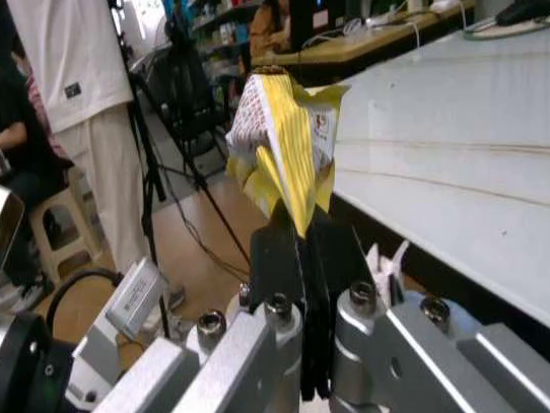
How far does the yellow wrapper at (x=283, y=144) lie from the point of view of this shot?
A) 12.3 cm
B) 20.6 cm

A

How far is the spot at (x=458, y=134) from where the picture was taken?
A) 19.0 cm
B) 39.5 cm
C) 9.2 cm
D) 82.0 cm

B

In terms of depth, which comes first from the camera: the spot at (x=40, y=37) or the spot at (x=294, y=132)?
A) the spot at (x=40, y=37)
B) the spot at (x=294, y=132)

B

Along the viewing direction, how far away is the spot at (x=204, y=110)?
A) 317.3 cm
B) 199.3 cm
C) 125.2 cm
D) 505.1 cm

A

Depth to the spot at (x=82, y=95), please.
A) 69.3 cm
B) 250.3 cm
C) 106.3 cm
D) 163.1 cm

C

Estimate the distance from the camera to the spot at (x=439, y=173).
A) 33.8 cm
B) 15.6 cm
C) 73.5 cm
D) 7.2 cm

A

Give the depth of the spot at (x=317, y=132) relative to the camera.
A) 13.5 cm
B) 6.5 cm

A

Please give distance of the spot at (x=204, y=110) from the yellow wrapper at (x=283, y=144).
A) 320.1 cm
B) 1263.3 cm
C) 161.2 cm
D) 635.9 cm

A

